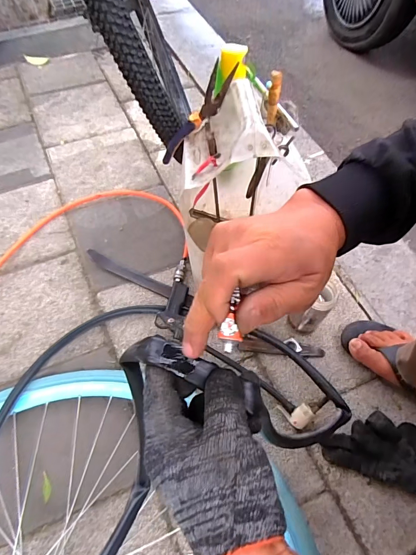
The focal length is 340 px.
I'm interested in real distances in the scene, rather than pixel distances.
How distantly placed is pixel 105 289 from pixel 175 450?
53.1cm

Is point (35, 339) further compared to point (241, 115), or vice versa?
point (35, 339)

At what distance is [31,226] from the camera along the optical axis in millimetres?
803

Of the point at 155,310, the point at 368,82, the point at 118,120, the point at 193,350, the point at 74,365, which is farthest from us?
the point at 368,82

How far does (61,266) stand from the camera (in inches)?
29.38

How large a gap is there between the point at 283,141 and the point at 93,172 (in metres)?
0.545

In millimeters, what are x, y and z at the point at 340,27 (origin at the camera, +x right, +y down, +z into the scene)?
(545, -1025, 1580)

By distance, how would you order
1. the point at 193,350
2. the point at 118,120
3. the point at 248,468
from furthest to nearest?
the point at 118,120 > the point at 193,350 > the point at 248,468

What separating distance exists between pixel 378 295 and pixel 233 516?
659 millimetres

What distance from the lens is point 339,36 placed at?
1.609 metres

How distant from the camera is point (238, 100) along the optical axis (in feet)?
1.670

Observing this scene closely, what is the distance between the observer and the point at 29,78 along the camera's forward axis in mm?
1123

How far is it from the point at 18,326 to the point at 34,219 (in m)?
0.282

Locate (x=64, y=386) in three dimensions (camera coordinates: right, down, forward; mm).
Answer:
(-254, 193, 581)

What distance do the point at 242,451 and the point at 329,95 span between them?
1.514 meters

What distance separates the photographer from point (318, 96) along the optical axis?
1.416m

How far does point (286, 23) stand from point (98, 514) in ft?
6.612

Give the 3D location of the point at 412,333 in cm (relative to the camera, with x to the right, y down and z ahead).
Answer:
(41.3, 11.6, 71.1)

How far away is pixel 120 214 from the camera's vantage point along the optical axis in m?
0.835

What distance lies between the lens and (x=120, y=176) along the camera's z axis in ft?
2.976

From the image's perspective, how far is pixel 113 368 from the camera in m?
0.625

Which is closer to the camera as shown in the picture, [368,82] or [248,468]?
[248,468]

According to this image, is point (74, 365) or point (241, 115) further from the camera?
point (74, 365)
